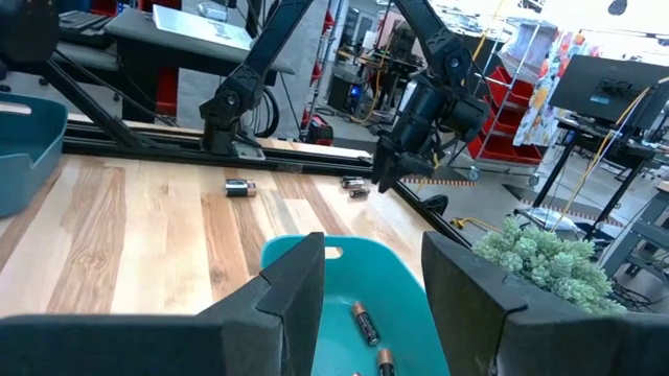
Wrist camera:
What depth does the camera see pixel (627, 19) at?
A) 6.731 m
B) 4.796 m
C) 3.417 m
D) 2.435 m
C

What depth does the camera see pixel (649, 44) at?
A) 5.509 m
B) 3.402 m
B

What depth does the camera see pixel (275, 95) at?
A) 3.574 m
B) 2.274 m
B

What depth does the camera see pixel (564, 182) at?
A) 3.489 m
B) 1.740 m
A

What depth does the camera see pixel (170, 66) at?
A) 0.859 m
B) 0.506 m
A

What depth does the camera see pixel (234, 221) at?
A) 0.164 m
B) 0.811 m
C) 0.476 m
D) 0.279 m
C

